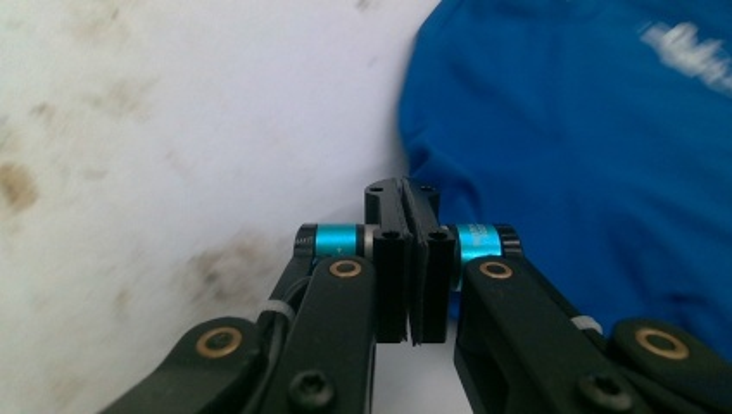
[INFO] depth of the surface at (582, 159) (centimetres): 17.7
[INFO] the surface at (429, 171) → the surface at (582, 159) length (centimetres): 7.8
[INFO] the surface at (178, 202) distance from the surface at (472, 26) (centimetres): 16.1
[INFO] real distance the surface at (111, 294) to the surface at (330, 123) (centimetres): 10.3
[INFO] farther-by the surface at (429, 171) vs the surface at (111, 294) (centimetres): 5.3
